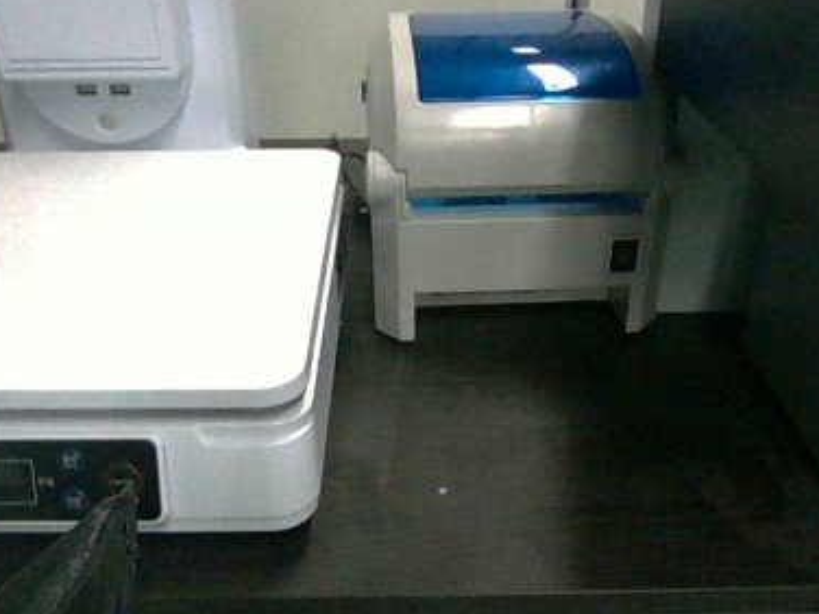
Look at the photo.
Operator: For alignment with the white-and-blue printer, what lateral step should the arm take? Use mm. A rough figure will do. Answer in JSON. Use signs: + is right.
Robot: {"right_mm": 52}
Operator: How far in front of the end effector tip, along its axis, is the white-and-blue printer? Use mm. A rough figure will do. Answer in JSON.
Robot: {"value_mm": 386}
